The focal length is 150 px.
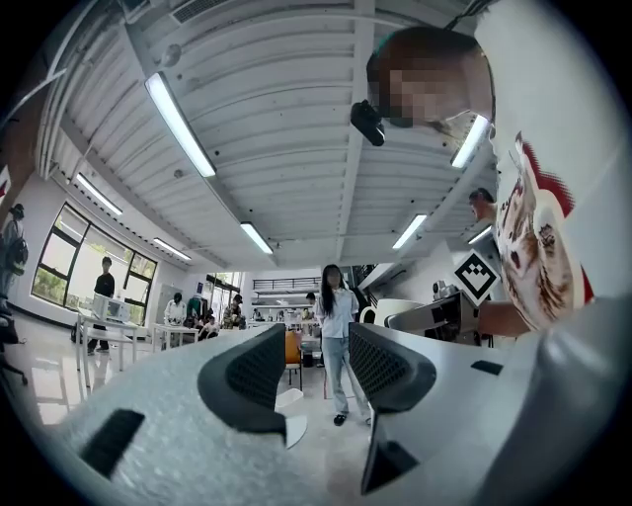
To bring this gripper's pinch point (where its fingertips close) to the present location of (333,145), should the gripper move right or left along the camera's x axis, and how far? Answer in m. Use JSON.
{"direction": "right", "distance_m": 0.206}

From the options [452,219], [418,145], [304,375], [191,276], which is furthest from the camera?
[191,276]

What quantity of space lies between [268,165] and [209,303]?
5382mm

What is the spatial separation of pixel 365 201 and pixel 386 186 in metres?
0.448

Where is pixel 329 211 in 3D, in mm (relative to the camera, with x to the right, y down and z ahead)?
(254, -775, 2779)

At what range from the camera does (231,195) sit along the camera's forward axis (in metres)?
2.189

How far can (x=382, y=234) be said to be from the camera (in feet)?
10.943

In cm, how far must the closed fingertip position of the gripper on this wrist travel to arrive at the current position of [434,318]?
15.9

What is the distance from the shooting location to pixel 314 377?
2368mm

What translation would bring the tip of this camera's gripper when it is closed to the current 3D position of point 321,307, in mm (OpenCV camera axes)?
(50, 535, 1421)

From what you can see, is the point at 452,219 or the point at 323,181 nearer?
the point at 323,181

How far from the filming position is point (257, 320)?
3.784 meters

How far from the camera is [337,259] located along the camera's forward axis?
182.28 inches

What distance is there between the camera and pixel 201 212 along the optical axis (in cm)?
246.2

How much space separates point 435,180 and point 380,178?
3.451 ft

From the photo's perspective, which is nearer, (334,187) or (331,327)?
(331,327)

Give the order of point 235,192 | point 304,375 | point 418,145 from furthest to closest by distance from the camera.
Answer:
1. point 304,375
2. point 235,192
3. point 418,145

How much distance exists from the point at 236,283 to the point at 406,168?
571.1 cm

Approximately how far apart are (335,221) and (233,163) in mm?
2124

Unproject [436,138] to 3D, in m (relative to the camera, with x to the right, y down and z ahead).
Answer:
(1.600, -1.508, 1.354)

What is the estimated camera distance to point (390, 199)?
2.472 metres

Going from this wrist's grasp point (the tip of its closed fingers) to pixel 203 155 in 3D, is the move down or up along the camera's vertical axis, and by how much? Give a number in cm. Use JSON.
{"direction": "up", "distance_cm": 106.3}

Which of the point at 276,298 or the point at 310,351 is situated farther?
the point at 276,298

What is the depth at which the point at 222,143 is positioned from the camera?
1414 millimetres

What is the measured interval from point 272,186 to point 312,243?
197.4cm

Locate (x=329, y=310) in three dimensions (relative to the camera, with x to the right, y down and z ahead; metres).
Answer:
(0.138, 0.604, 1.484)

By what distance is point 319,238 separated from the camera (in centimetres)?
332.6
